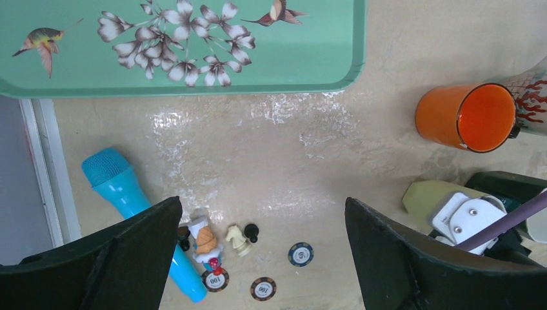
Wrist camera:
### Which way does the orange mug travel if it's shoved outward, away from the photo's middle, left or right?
right

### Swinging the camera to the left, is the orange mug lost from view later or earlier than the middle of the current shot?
earlier

